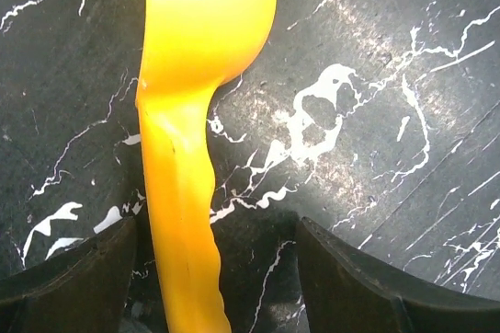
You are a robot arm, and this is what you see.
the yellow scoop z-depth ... 0.11 m
